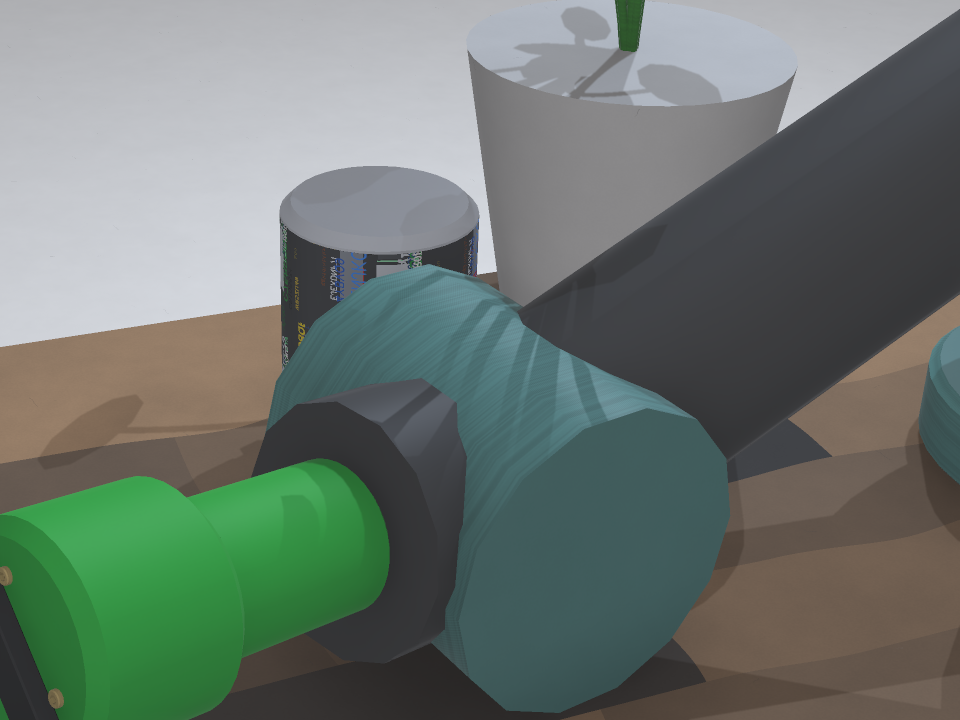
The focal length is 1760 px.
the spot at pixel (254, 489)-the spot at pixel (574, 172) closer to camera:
the spot at pixel (254, 489)
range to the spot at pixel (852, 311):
0.579 m
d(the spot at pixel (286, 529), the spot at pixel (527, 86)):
0.279 m
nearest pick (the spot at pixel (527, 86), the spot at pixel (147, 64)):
the spot at pixel (527, 86)
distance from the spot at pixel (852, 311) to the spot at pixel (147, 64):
2.969 m
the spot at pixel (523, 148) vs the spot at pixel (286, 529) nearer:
the spot at pixel (286, 529)
